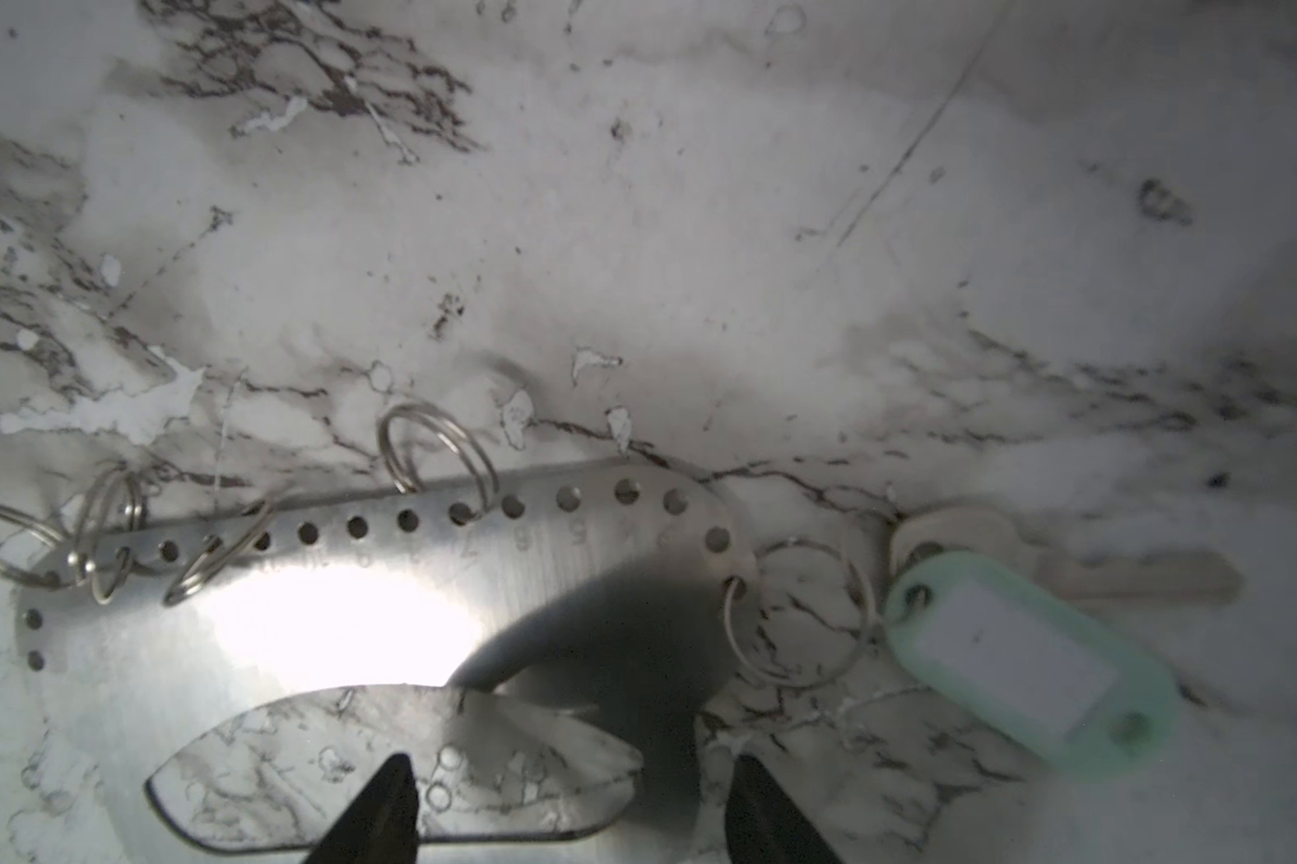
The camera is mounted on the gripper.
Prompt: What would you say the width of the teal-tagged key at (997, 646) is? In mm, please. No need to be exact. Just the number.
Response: 23

